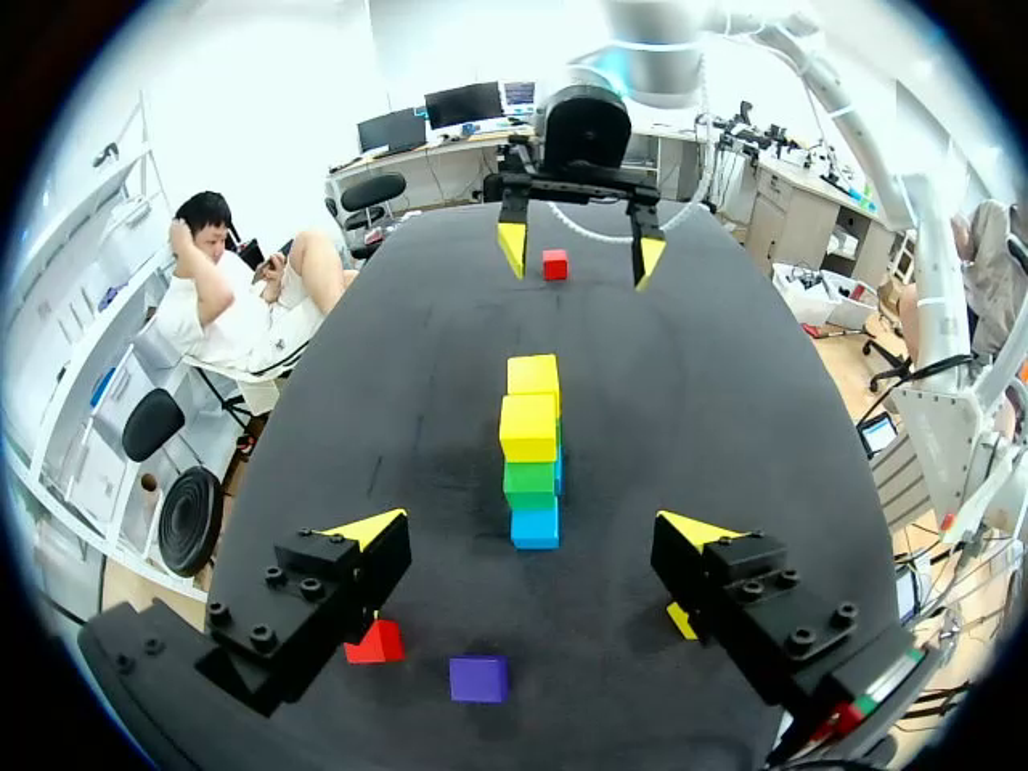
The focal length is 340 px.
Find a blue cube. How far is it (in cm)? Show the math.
Location: (534, 526)
Edges: (511, 523), (558, 523)
Size in the image = 558 - 511 = 47 px
True size ≈ 3.0 cm
Depth = focal length × true size / size in the image = 340 × 3.0 / 47 = 21.7 cm
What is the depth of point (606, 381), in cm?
31.8
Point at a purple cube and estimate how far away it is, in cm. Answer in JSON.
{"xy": [476, 678], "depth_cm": 14.4}
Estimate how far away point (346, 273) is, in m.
1.035
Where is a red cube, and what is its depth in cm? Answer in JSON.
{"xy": [554, 257], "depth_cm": 41.5}
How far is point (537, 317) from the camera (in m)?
0.387
